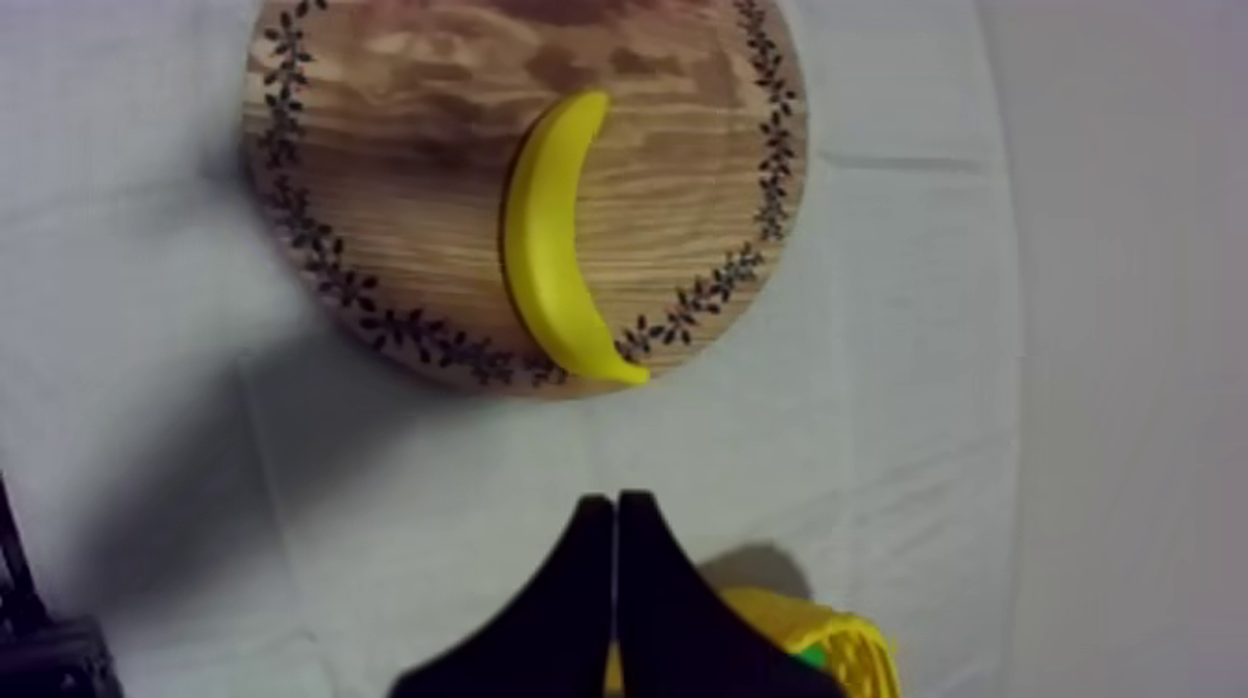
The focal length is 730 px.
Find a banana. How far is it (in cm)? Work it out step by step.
Pixel: (546, 242)
Opposite edges: (545, 111), (584, 377)
Size in pixels = √((584 − 545)² + (377 − 111)²) = 269 px
True size ≈ 12.6 cm
Depth = focal length × true size ÷ size in pixels = 730 × 12.6 ÷ 269 = 34.2 cm
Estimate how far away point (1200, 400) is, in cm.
39.5
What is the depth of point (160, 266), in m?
0.27
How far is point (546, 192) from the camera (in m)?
0.31
